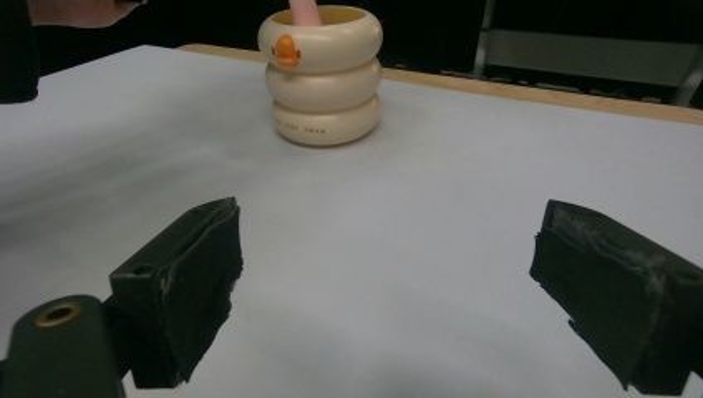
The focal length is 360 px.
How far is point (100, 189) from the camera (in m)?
0.279
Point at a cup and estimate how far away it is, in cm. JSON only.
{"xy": [322, 85], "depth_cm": 28.1}
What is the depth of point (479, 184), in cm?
26.8
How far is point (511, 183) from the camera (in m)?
0.269
